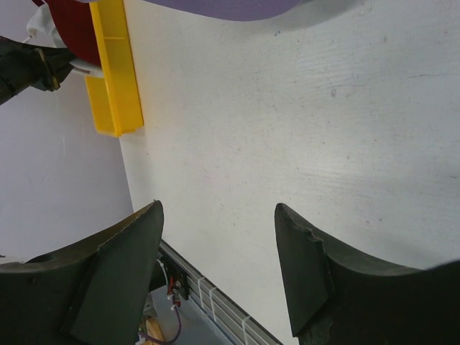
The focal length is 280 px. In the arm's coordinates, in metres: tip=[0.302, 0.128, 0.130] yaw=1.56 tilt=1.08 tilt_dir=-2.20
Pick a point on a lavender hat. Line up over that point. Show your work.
Lavender hat: pixel (246, 14)
Where the gripper would land: (350, 170)
Error right in the picture ≈ -0.059 m
Error up in the picture ≈ 0.105 m
Picture right, in the arm's axes = (cos(yaw), sin(yaw)) = (cos(1.56), sin(1.56)) = (0.011, 1.000)
Picture up, in the arm's axes = (-sin(yaw), cos(yaw)) = (-1.000, 0.011)
Move = error right * picture right + error up * picture up = -0.059 * (0.011, 1.000) + 0.105 * (-1.000, 0.011) = (-0.106, -0.058) m
New position = tip + move = (0.302, 0.128) + (-0.106, -0.058) = (0.196, 0.070) m
Distance to move = sqrt((-0.106)^2 + (-0.058)^2) = 0.121 m
Lined up before the move (within 0.02 m)? 0.121 >= 0.02, so no
